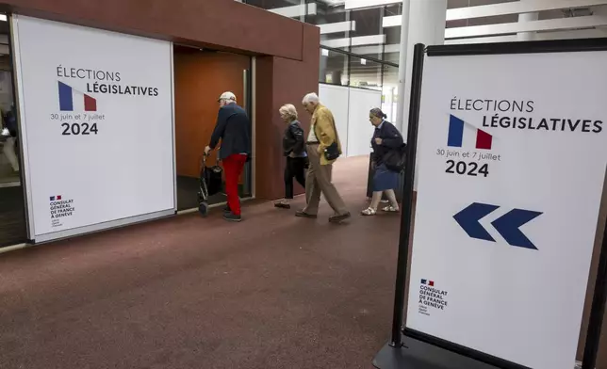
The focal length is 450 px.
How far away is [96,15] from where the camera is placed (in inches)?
168

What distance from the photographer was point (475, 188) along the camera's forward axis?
2.15m

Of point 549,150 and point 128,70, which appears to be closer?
point 549,150

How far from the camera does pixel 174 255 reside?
166 inches

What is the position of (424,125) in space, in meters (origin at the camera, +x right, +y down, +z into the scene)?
(0.60, -0.29, 2.23)

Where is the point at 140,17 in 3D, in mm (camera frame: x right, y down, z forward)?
(-1683, -1732, 4672)

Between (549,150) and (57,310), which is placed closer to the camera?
(549,150)

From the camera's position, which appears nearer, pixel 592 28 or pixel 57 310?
pixel 57 310

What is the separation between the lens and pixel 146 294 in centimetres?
335

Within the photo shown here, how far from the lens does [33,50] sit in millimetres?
4090

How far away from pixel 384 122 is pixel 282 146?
68.4 inches

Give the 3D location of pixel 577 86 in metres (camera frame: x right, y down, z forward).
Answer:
(1.12, -0.40, 1.85)

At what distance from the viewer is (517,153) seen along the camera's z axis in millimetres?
2021

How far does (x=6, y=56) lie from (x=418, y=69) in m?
4.86

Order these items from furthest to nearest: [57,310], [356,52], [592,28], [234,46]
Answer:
[592,28] > [356,52] > [234,46] > [57,310]

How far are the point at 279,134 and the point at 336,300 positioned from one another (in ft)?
12.4

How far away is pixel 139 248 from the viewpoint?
4410 mm

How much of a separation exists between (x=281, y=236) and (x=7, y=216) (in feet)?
10.8

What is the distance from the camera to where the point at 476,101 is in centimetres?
209

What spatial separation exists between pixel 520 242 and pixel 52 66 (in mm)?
4222

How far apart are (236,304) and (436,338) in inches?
56.9

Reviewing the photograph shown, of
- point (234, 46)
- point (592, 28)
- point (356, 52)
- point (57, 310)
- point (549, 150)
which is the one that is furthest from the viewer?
point (592, 28)

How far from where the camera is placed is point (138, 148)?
5.12 meters
